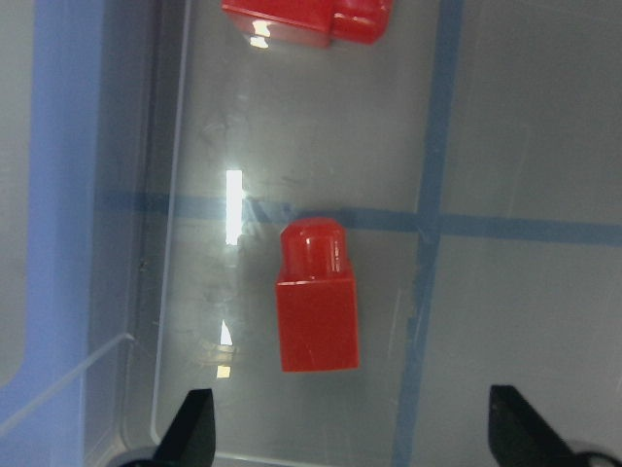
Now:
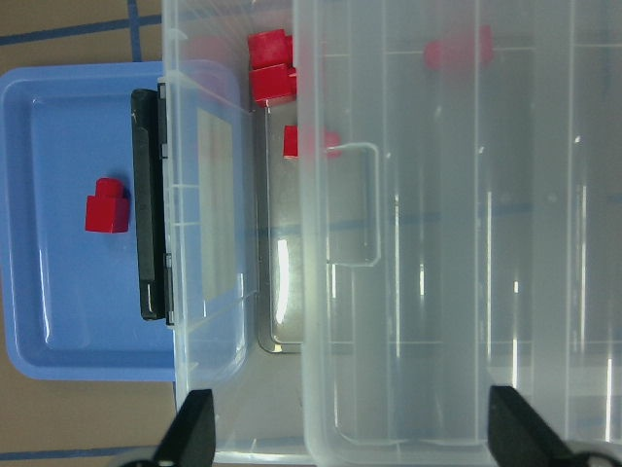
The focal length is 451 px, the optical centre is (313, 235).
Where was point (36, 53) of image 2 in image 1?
out of view
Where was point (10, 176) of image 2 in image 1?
out of view
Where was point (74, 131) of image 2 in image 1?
out of view
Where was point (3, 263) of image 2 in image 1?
out of view
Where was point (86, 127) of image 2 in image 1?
out of view
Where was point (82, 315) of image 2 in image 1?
out of view
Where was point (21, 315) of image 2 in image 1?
out of view
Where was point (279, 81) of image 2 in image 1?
out of view
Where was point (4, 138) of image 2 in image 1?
out of view
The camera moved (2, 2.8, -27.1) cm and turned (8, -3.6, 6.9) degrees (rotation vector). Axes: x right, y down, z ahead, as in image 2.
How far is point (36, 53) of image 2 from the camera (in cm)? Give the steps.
Same point in image 1: out of view, so can't triangulate
Depth ≈ 47.1 cm
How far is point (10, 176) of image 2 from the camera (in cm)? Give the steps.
Same point in image 1: out of view, so can't triangulate
Depth ≈ 47.6 cm
